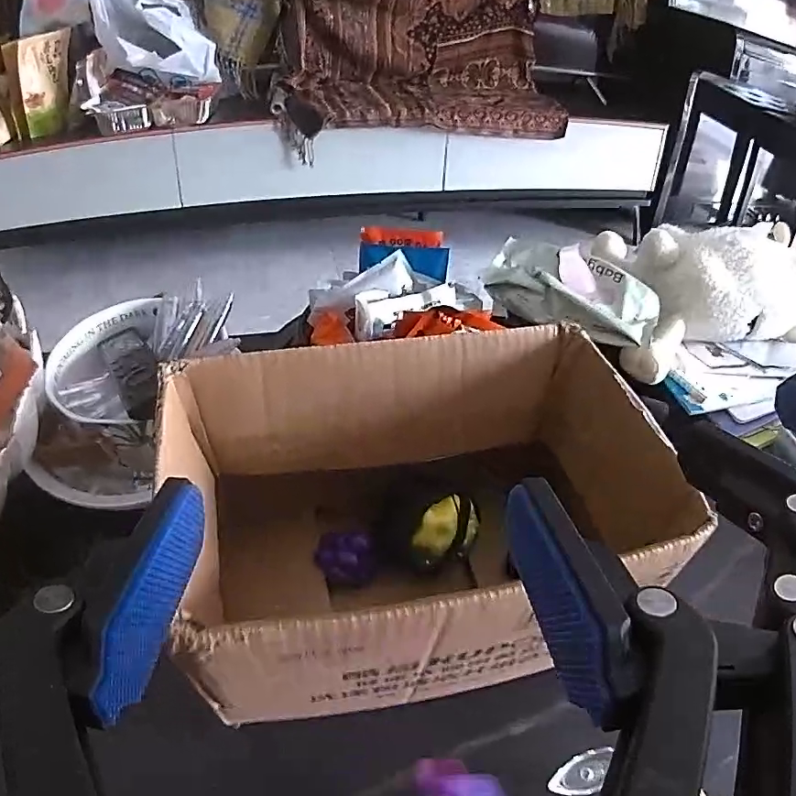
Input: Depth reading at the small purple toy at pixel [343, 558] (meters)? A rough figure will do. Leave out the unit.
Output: 0.33
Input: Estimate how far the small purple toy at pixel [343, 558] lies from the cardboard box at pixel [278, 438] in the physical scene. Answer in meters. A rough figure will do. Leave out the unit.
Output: 0.09
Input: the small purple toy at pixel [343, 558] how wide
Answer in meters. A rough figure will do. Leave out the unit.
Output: 0.04
